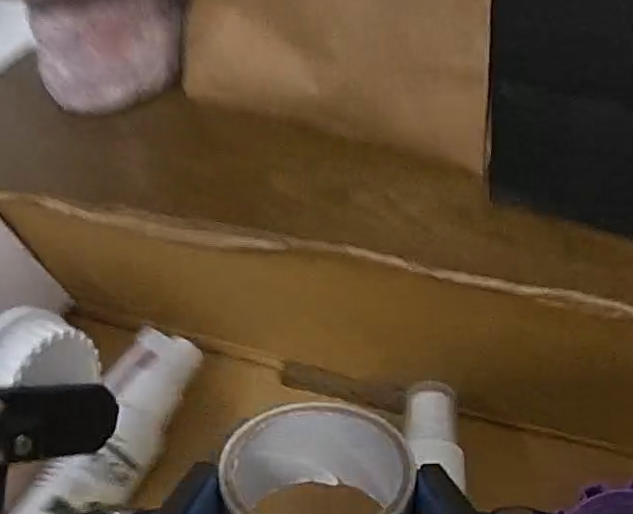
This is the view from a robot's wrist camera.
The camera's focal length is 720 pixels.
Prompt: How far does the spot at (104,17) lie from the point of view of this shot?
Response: 41.7 cm.

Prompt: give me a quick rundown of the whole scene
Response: The camera looks into a cardboard box with several white items and a bit of something purple inside. Behind its wall is a brown surface with a tan panel, a black panel and a pale pinkish item. Dark gripper parts show along the bottom and left edges.

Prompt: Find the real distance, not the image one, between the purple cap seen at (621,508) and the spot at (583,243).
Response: 14.4 cm.

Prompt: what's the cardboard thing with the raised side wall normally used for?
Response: It's normally used for holding, storing or shipping items.

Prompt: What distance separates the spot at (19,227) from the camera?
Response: 28.7 cm.

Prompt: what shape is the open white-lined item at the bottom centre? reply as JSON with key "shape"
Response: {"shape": "ring"}

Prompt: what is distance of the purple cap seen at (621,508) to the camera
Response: 19.5 cm.

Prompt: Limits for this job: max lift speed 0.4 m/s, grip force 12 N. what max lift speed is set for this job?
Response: The max lift speed is set to 0.4 m/s.

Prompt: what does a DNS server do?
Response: It translates domain names into IP addresses.

